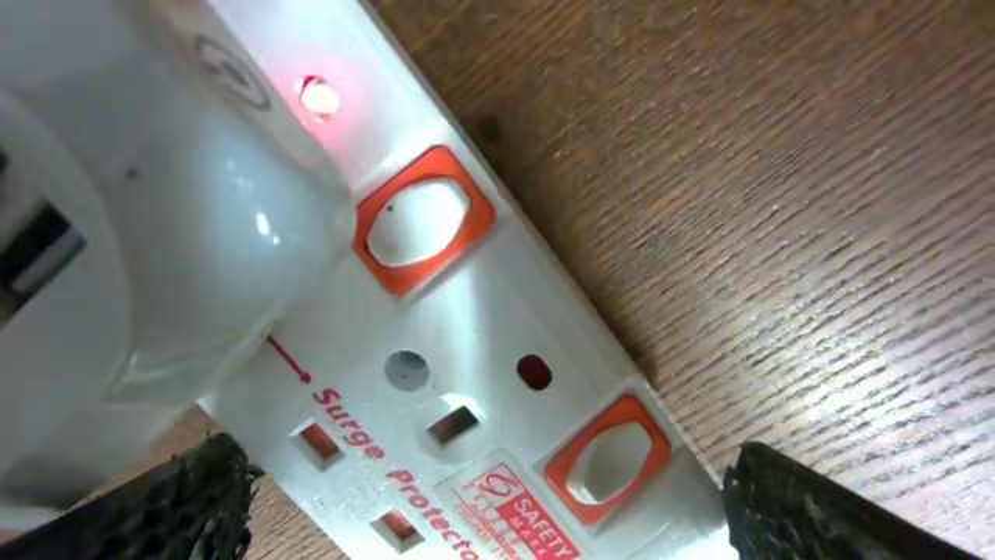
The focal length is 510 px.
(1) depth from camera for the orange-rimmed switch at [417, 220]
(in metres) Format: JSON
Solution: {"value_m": 0.079}
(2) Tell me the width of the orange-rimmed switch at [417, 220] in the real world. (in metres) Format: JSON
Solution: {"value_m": 0.021}
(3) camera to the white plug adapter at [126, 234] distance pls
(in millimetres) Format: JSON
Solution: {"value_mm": 45}
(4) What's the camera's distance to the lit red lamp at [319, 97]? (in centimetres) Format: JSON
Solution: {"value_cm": 7.5}
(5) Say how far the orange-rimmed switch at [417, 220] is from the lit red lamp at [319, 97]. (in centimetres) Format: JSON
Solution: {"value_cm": 2.3}
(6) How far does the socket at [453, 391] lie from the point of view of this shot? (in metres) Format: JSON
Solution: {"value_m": 0.085}
